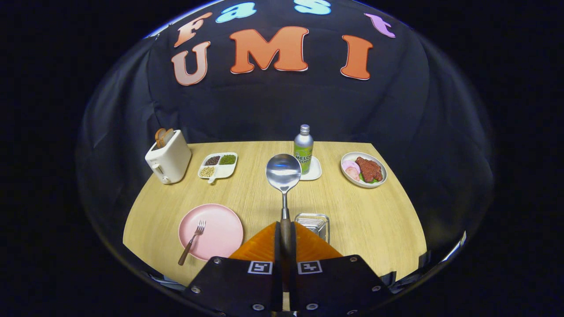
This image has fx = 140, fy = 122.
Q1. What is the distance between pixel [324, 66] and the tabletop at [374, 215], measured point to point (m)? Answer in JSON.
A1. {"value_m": 0.663}

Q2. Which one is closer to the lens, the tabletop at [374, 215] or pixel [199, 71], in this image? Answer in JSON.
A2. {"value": "tabletop at [374, 215]"}

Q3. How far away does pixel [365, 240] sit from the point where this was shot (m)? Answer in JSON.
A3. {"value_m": 0.286}

